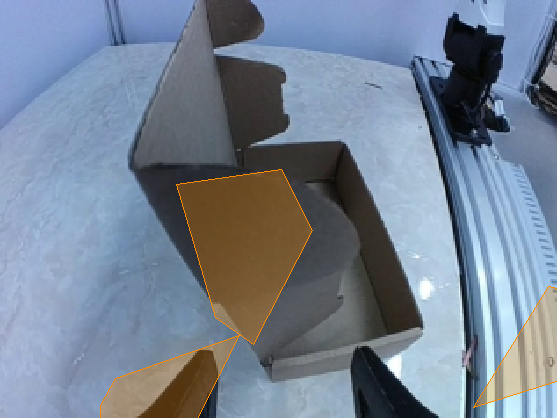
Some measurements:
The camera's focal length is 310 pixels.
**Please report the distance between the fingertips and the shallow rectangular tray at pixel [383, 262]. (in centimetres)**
14.1

